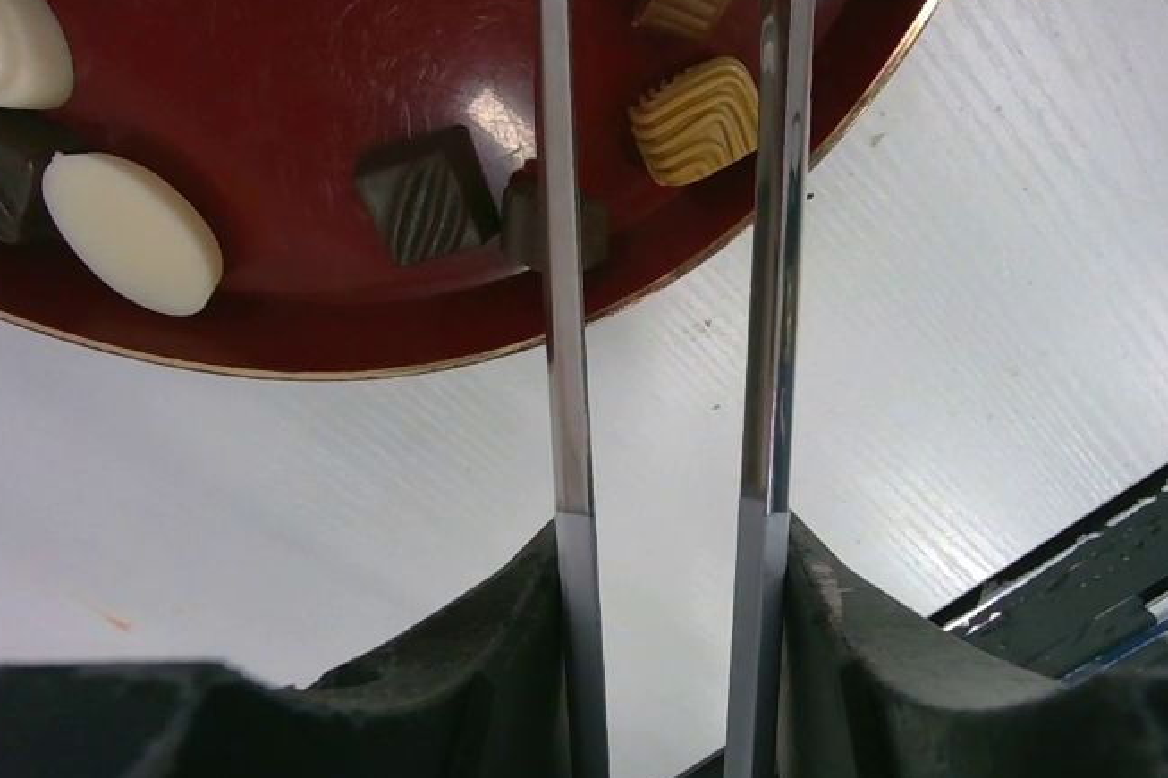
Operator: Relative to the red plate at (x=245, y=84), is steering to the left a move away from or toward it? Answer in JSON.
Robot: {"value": "toward"}
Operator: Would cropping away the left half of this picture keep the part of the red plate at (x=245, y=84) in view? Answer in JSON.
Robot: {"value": "no"}
